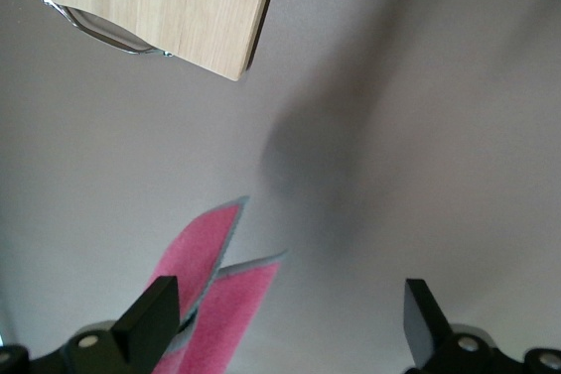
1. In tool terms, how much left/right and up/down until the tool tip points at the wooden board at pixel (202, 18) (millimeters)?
left: 78, up: 142
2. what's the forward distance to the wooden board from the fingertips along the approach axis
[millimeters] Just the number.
146
